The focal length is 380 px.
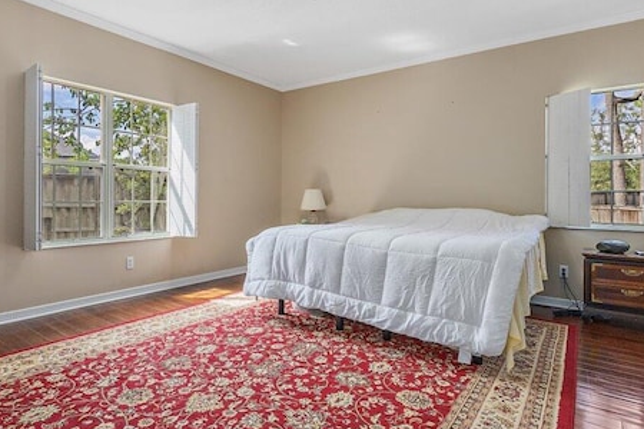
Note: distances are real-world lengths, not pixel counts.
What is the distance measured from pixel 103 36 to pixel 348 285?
11.0ft

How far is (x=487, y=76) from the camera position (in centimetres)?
423

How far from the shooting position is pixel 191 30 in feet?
12.6

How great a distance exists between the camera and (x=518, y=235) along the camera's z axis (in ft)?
9.62

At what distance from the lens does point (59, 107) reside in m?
3.35

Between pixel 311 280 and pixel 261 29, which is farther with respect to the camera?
pixel 261 29

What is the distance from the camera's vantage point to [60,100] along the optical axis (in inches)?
132

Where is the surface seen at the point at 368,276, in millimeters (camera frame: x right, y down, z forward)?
(319, 437, 2726)

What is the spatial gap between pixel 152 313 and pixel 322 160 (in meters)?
3.06

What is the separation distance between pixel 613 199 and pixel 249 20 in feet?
12.5

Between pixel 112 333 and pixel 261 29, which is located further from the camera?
pixel 261 29

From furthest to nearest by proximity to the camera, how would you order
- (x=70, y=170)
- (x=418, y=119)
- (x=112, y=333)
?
(x=418, y=119), (x=70, y=170), (x=112, y=333)

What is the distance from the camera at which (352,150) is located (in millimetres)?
5188

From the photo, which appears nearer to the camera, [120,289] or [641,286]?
[641,286]

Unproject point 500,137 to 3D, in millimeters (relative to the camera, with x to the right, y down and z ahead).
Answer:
(1869, -811, 4155)

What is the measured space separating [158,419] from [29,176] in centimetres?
243

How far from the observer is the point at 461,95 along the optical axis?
4.38 metres

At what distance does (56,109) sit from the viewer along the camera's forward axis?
3.33 meters

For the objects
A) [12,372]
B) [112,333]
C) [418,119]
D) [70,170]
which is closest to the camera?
[12,372]

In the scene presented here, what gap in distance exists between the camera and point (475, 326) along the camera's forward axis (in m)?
2.32

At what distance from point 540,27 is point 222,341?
161 inches

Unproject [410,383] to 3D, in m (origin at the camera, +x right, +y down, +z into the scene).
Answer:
(0.48, 0.94, 2.17)

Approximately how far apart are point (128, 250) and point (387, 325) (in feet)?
9.19
